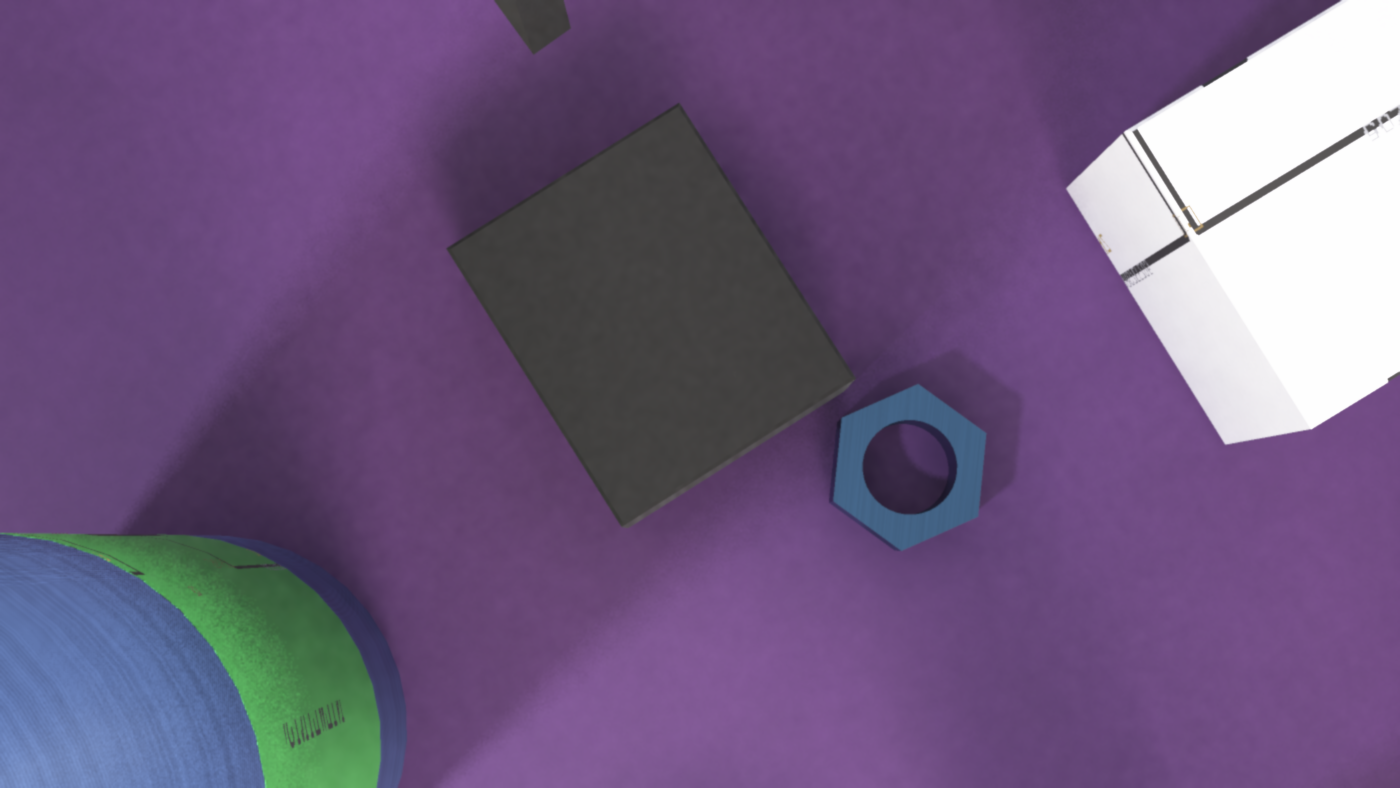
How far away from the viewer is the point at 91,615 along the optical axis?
0.930ft

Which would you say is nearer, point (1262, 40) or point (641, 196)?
point (641, 196)

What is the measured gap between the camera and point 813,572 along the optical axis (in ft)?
1.583

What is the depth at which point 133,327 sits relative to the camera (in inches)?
19.15

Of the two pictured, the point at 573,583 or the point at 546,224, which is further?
the point at 573,583

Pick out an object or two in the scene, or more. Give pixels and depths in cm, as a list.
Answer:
- nut (956, 448): 46.7 cm

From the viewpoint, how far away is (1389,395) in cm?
48.5

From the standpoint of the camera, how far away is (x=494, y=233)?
0.446m

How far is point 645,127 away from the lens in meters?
0.448

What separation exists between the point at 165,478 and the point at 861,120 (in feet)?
0.589

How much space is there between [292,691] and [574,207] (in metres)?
0.130

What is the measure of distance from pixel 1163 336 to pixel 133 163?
0.239 metres

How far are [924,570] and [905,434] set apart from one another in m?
0.031

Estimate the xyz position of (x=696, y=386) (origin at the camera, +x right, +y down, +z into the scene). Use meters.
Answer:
(-0.001, -0.002, 0.444)

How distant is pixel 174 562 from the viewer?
1.196ft

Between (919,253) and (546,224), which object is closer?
(546,224)

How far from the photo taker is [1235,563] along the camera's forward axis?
1.583 feet

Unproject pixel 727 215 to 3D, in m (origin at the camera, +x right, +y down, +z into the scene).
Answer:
(0.006, -0.038, 0.446)
